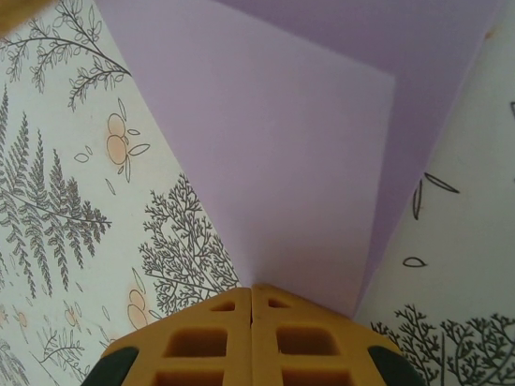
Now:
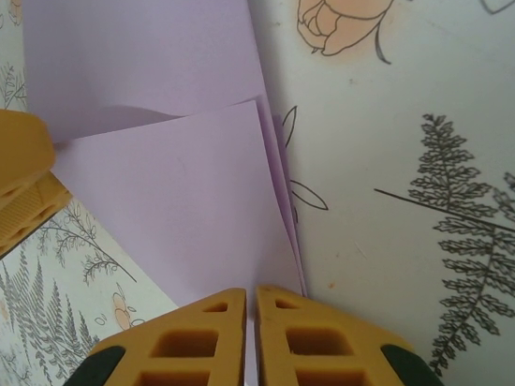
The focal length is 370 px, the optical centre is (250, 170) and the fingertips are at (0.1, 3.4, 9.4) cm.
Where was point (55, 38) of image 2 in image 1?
out of view
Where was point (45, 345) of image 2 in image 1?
out of view
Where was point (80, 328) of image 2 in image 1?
[52, 172]
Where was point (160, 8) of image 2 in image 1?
out of view
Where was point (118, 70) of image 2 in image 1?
out of view
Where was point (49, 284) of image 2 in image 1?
[15, 120]
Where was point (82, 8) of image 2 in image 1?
out of view
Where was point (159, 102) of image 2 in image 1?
out of view
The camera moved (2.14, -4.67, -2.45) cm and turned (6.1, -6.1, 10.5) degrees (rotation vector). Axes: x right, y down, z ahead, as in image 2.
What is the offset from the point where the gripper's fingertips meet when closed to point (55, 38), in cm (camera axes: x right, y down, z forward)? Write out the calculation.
Same point in image 1: out of view, so can't triangulate
Depth ~ 12.7 cm
Right of the camera = (x - centre x) * depth / focal length = (55 - 250) * 12.7 / 370 = -6.7 cm
Down from the camera = (y - centre y) * depth / focal length = (38 - 170) * 12.7 / 370 = -4.5 cm
From the fingertips = (right, down, depth) - fingertips = (-6.7, -4.5, 12.7) - (0.1, 3.4, 9.4) = (-6.8, -7.9, 3.3) cm
If I closed now, would that point be between the fingertips? no
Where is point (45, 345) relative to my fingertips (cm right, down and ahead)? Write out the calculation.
Same point in image 1: out of view, so can't triangulate
Depth ~ 21.9 cm
Right of the camera ~ -12.3 cm
Down from the camera ~ 10.5 cm
From the fingertips = (right, down, depth) - fingertips = (-12.3, 10.5, 21.9) - (0.1, 3.4, 9.4) = (-12.4, 7.1, 12.5) cm
If I closed now, would that point be between the fingertips? no
